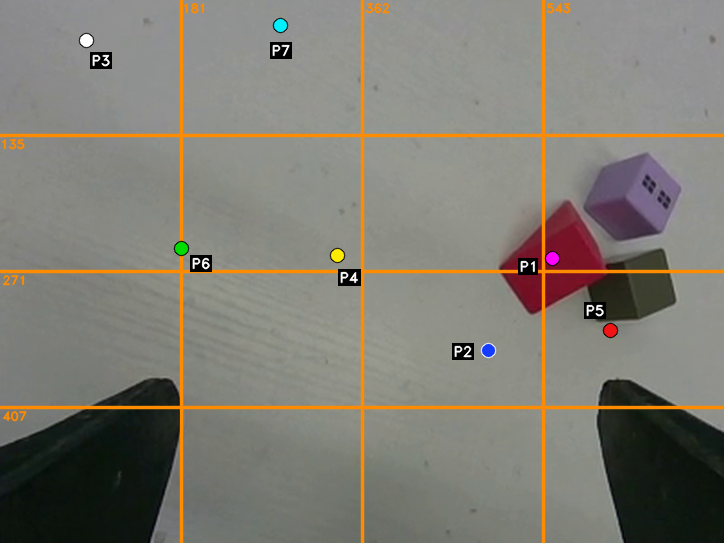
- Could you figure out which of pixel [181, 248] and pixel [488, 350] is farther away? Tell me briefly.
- Between pixel [181, 248] and pixel [488, 350], the greater distance from the camera belongs to pixel [488, 350].
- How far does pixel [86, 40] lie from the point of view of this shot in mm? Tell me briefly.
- Pixel [86, 40] has a depth from the camera of 257 millimetres.
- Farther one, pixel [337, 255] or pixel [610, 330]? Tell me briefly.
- Looking at pixel [337, 255] and pixel [610, 330], the one further back is pixel [610, 330].
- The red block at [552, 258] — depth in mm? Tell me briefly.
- The red block at [552, 258] has a depth from the camera of 316 millimetres.
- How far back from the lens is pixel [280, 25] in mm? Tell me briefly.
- Measured from the camera, pixel [280, 25] is 290 millimetres away.
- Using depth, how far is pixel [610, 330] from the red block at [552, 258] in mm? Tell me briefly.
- The real-world distance between pixel [610, 330] and the red block at [552, 258] is approximately 64 millimetres.
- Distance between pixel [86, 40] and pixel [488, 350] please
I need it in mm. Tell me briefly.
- The Euclidean distance from pixel [86, 40] to pixel [488, 350] measures 202 millimetres.
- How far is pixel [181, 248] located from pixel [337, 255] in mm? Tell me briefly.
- Taking depth into account, pixel [181, 248] and pixel [337, 255] are 62 millimetres apart.
